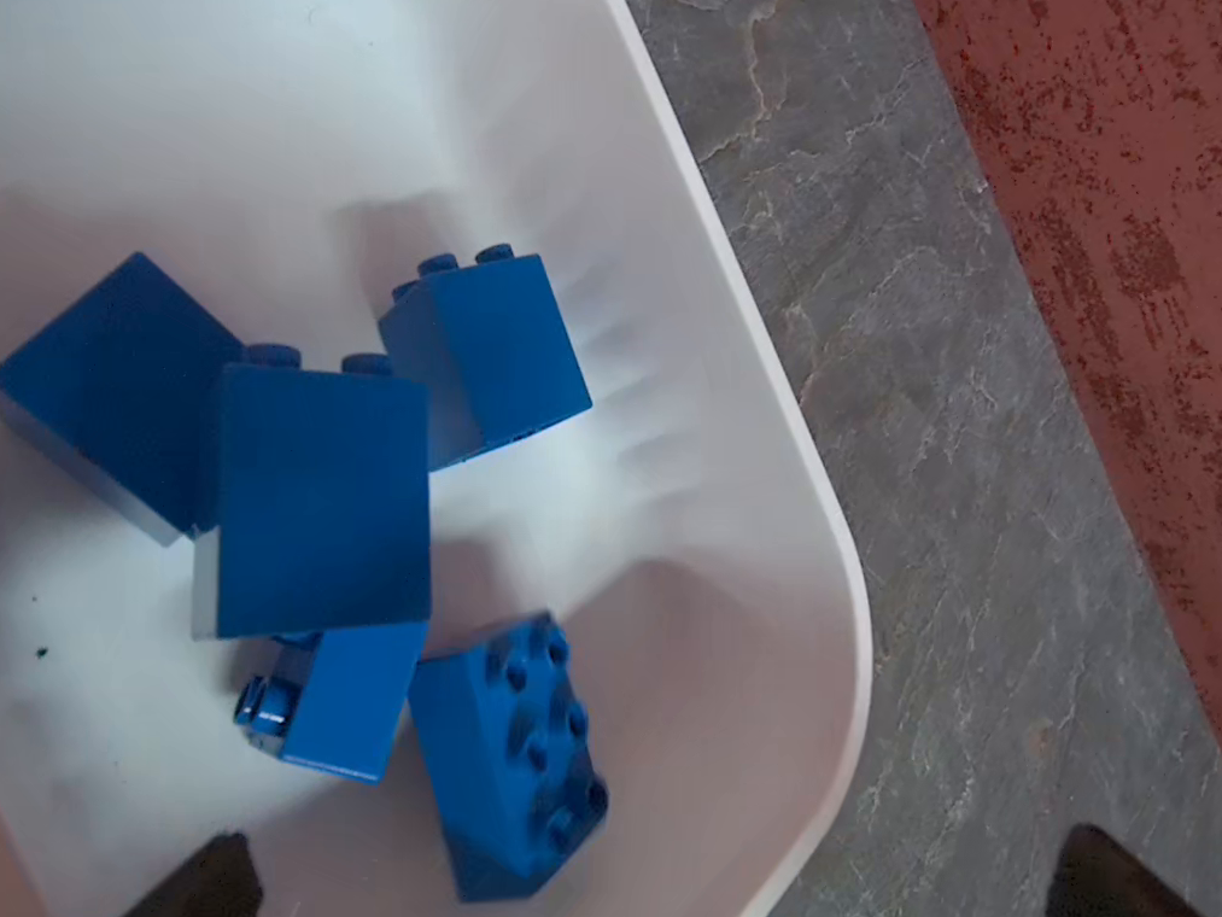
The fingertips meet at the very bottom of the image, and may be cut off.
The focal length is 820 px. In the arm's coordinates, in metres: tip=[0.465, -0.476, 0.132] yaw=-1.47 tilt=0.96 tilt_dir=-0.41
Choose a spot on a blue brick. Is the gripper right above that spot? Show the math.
Blue brick: at (473, 331)
Spot straight below the gripper: (361, 804)
Error right in the image ≈ 0.005 m
Error up in the image ≈ 0.094 m
Image right, in the arm's axes = (cos(yaw), sin(yaw)) = (cos(-1.47), sin(-1.47)) = (0.101, -0.995)
Image up, in the arm's axes = (-sin(yaw), cos(yaw)) = (0.995, 0.101)
Move = error right × image right + error up × image up = 0.005 × (0.101, -0.995) + 0.094 × (0.995, 0.101) = (0.094, 0.005) m
Target = tip + move = (0.465, -0.476) + (0.094, 0.005) = (0.559, -0.471) m
Distance to move = √(0.094² + 0.005²) = 0.094 m
Lined up (within 0.02 m)? 0.094 ≥ 0.02, so no
